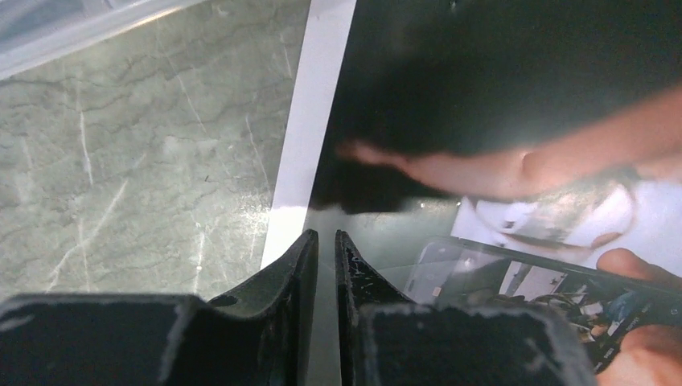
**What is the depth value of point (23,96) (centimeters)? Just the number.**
13.3

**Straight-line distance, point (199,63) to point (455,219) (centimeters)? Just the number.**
13.1

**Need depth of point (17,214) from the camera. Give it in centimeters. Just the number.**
15.3

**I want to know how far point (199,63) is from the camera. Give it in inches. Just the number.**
5.3

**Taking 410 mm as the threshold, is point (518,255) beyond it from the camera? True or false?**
False.

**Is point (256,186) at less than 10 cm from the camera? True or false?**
False.

